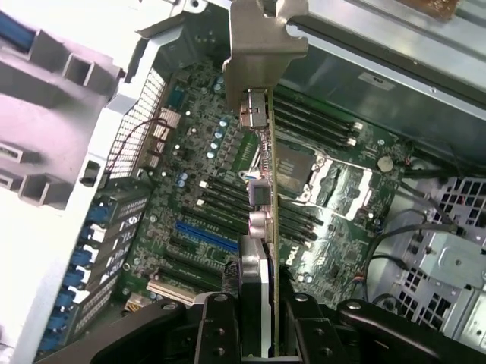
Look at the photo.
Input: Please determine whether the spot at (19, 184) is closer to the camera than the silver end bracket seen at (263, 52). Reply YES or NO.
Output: NO
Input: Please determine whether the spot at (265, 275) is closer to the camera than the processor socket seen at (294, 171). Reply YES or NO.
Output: YES
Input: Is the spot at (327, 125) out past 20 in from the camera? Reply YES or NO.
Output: NO
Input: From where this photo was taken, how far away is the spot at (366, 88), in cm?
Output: 26.6 cm
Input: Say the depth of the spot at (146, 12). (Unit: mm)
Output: 217 mm
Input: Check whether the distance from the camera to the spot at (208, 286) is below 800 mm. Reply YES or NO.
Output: YES
